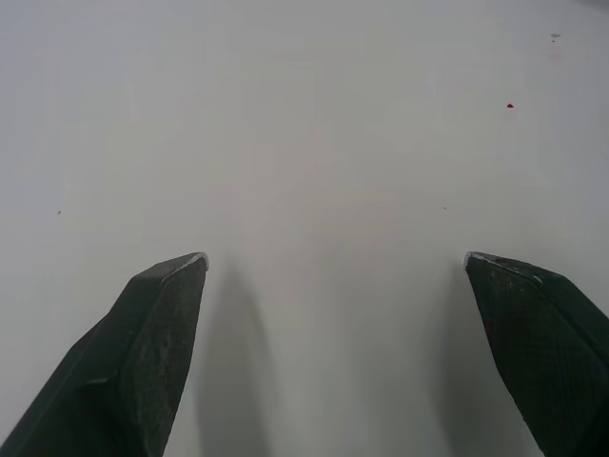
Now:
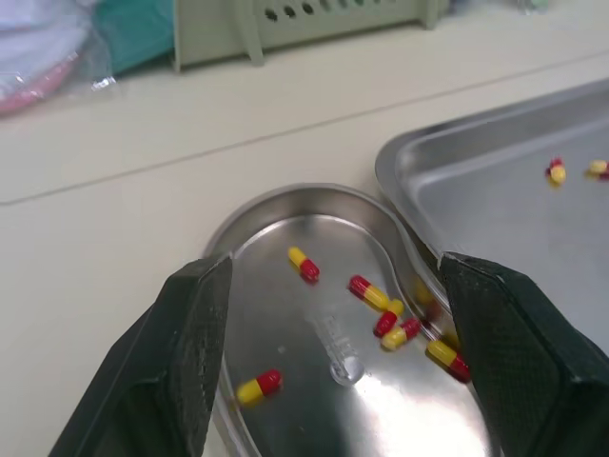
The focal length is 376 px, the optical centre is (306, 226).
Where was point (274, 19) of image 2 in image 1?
out of view
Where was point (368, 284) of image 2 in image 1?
out of view
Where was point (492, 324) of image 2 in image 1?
on the gripper
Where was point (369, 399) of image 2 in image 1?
out of view
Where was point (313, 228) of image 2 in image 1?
out of view
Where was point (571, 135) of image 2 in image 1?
out of view
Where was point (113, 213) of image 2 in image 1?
out of view
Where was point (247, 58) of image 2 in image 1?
out of view
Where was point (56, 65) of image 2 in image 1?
out of view
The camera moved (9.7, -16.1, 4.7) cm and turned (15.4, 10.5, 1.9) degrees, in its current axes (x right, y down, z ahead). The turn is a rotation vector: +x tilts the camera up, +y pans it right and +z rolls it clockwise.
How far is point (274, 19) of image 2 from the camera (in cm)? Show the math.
In image 1: out of view, so can't triangulate
Estimated depth ≈ 34.7 cm
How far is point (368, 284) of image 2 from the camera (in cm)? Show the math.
In image 1: out of view, so can't triangulate
Estimated depth ≈ 18.9 cm
